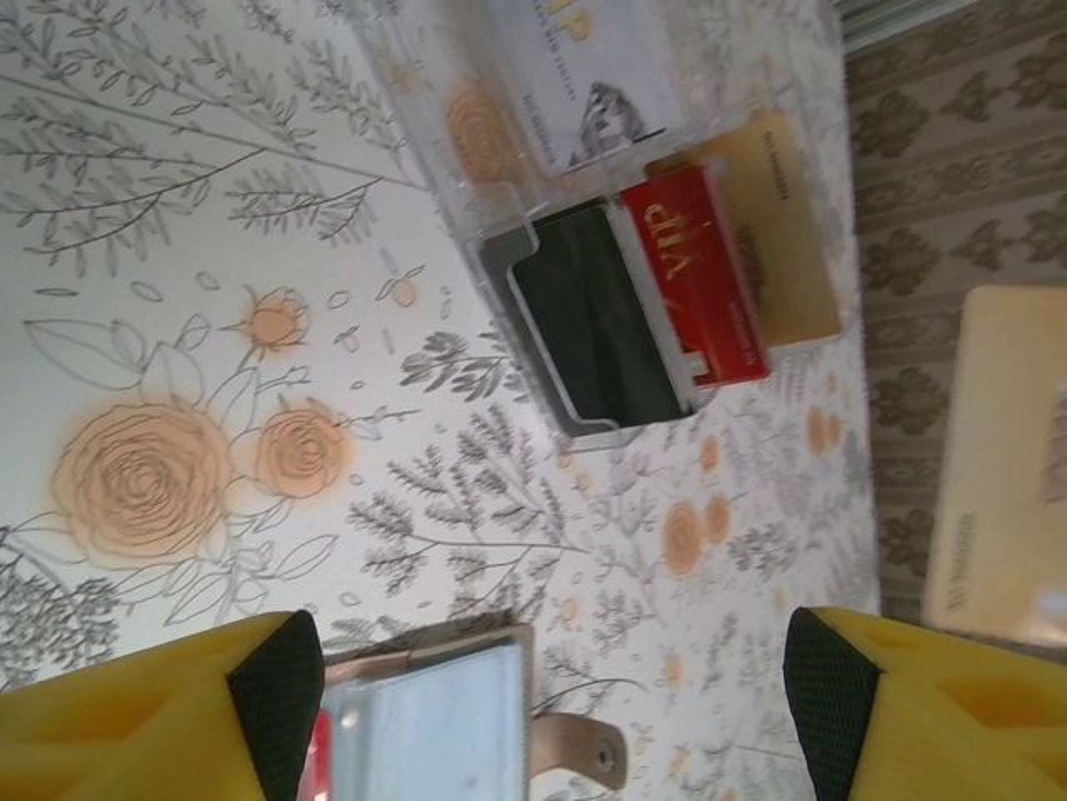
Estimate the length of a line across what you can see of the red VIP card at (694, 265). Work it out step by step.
True span ≈ 8.6 cm
Edges: (662, 175), (735, 381)
Apparent span = √((735 - 662)² + (381 - 175)²) = 219 px
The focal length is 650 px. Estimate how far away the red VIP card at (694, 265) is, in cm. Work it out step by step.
Distance from the camera = focal length × true span / apparent span = 650 × 8.6 / 219 = 25.5 cm
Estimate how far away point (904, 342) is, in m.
0.646
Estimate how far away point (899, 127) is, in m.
0.651
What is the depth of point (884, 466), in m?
0.656
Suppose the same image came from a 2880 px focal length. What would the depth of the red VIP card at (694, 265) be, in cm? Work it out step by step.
Distance from the camera = focal length × true span / apparent span = 2880 × 8.6 / 219 = 113.1 cm
